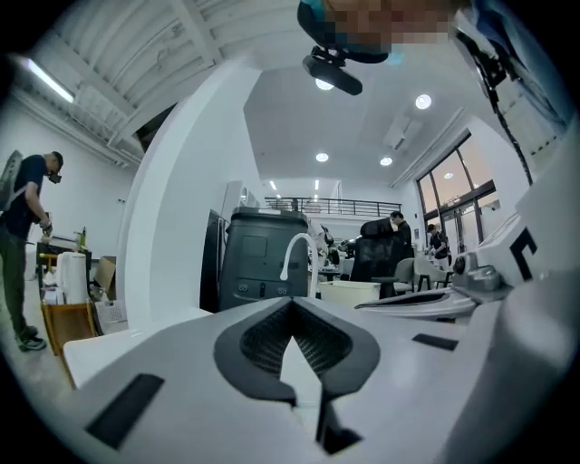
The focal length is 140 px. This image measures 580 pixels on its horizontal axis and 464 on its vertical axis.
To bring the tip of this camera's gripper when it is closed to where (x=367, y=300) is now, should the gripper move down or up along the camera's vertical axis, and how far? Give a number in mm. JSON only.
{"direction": "down", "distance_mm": 330}

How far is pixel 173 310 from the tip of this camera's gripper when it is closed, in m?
0.521

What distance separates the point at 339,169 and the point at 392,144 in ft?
8.678

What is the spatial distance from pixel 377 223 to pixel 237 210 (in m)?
1.182

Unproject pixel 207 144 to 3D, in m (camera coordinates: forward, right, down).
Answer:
(0.477, -0.356, -0.375)

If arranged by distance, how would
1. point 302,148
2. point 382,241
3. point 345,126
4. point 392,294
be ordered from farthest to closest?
1. point 302,148
2. point 345,126
3. point 382,241
4. point 392,294

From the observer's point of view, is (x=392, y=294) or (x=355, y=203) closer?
(x=392, y=294)

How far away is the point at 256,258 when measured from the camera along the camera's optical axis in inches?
30.17

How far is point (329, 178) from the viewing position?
6605 mm

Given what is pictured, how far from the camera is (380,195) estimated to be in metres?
5.939

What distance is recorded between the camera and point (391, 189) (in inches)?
232.48

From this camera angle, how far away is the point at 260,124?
174.23 inches

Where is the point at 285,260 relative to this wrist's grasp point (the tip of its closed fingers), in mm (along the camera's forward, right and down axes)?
(406, -26, 59)

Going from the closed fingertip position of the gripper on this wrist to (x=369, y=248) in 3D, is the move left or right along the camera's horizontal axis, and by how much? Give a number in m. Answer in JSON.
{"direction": "right", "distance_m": 0.731}

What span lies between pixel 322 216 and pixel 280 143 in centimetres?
364.9

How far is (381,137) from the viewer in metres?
4.071

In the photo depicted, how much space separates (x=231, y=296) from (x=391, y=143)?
6.233m

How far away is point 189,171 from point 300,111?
5.289 meters

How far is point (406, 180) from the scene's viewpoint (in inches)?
201.42

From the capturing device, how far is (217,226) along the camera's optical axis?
1.008 m

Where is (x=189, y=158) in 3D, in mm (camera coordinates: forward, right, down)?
(402, -373, -272)

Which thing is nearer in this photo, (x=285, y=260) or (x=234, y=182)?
(x=285, y=260)

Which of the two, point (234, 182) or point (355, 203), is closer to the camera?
point (234, 182)

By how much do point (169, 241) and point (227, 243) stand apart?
449mm

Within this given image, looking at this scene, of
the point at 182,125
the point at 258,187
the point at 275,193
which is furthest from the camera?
the point at 275,193

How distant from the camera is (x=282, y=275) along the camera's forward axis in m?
0.510

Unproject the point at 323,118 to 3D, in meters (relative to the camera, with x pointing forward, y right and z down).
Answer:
(3.972, 1.150, -4.031)
